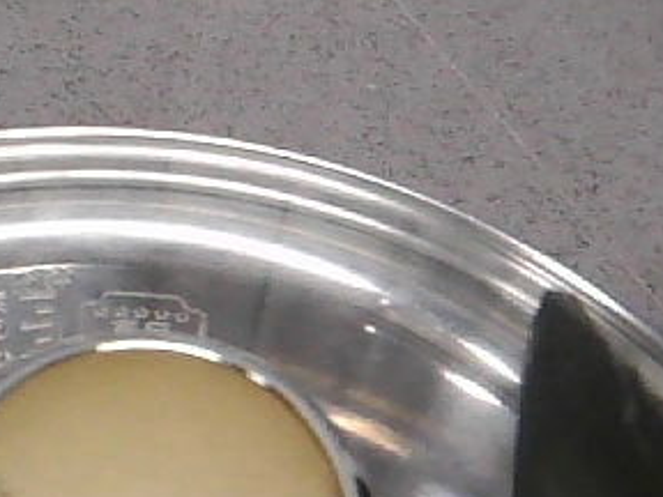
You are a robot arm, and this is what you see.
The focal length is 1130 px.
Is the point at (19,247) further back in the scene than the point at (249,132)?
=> No
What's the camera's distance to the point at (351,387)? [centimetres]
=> 23.3 centimeters
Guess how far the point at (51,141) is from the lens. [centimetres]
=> 23.0 centimeters
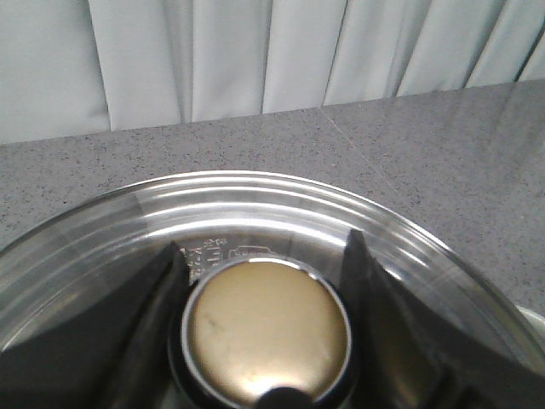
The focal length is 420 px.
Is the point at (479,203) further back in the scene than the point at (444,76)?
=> No
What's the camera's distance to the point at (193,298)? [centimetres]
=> 9.9 centimeters
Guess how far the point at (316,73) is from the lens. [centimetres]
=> 54.5 centimeters
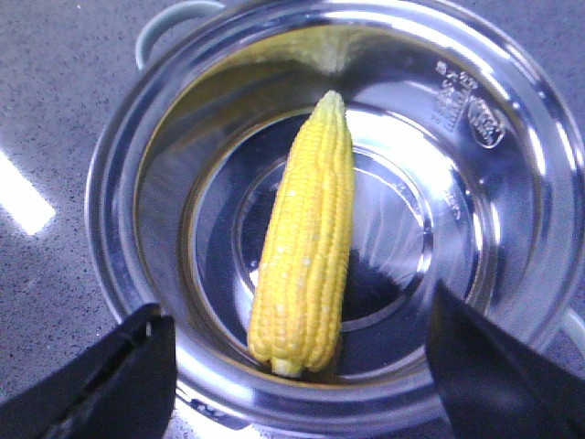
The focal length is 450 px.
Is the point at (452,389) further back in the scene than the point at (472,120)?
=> No
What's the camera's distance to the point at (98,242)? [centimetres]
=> 21.3 centimeters
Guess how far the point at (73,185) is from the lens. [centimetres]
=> 38.5 centimeters
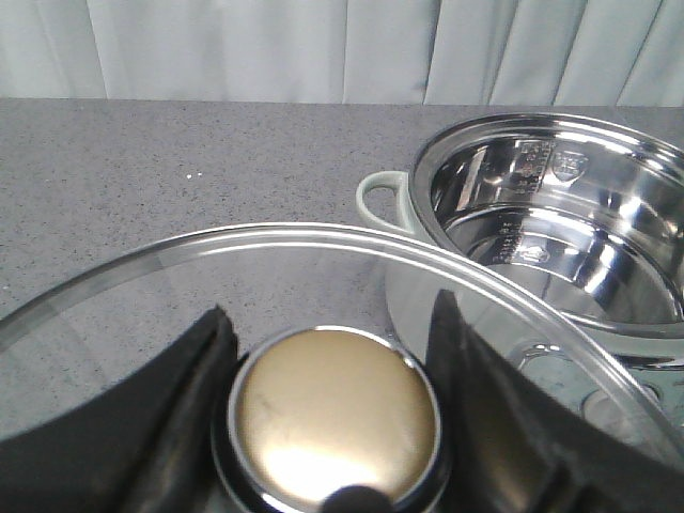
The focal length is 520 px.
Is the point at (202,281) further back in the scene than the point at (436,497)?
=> Yes
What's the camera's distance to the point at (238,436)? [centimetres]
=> 9.1 centimeters
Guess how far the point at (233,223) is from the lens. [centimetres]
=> 53.2 centimeters
